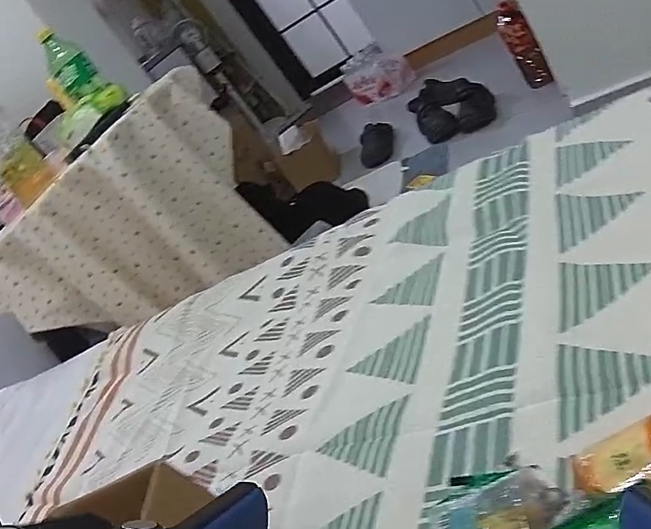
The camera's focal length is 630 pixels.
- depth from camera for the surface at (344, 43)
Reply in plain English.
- Close to 3322 mm.
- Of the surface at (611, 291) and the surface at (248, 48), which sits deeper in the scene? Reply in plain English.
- The surface at (248, 48), by depth.
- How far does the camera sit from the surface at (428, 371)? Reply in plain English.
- Estimated at 429 mm.
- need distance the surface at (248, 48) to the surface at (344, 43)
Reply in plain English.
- About 542 mm, straight-line.
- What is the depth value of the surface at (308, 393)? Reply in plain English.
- 501 mm from the camera.
